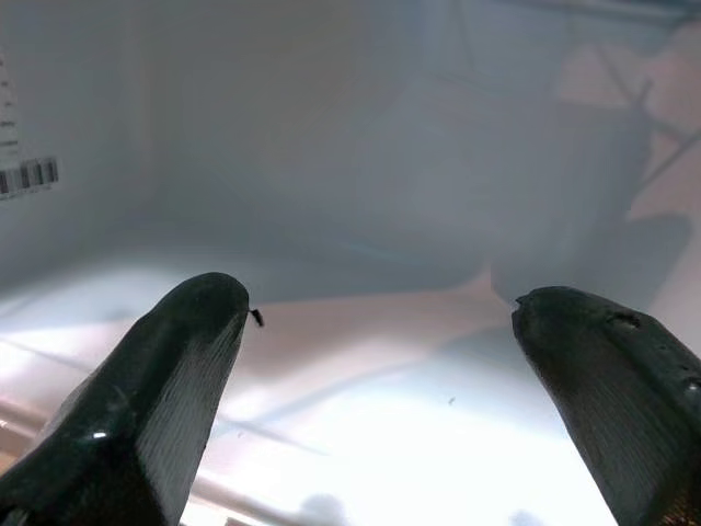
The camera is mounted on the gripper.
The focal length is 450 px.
Input: Tell me if point (x=642, y=471) is beyond 3.8 centimetres from the camera. Answer yes or no.
Output: yes
Input: How do point (x=441, y=483) and point (x=144, y=345) compare, which is closer to the camera?
Output: point (x=144, y=345)
Input: I'm wondering how far point (x=31, y=140) is from point (x=195, y=359). No need to be exact. Say it as you would aloud.
Output: twenty-six centimetres
Input: Let me know the depth of point (x=195, y=359). No need to be exact. Say it as you would aloud.
Output: seven centimetres
